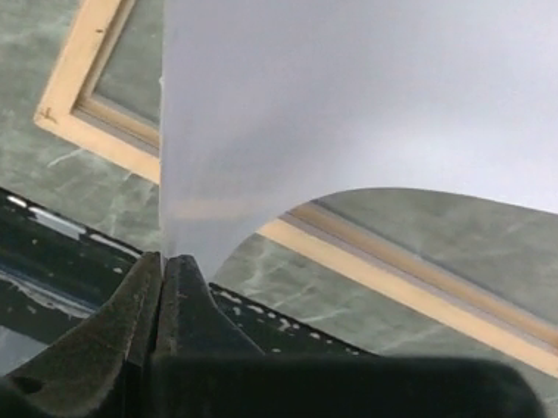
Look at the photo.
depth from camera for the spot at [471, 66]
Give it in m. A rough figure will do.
0.29 meters

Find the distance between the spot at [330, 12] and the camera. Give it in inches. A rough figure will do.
10 inches

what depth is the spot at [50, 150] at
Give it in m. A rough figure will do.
0.33 meters

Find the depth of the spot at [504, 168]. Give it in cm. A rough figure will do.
32 centimeters

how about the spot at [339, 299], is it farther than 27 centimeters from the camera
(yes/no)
yes

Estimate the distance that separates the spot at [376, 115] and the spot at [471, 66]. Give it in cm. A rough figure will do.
5 centimeters

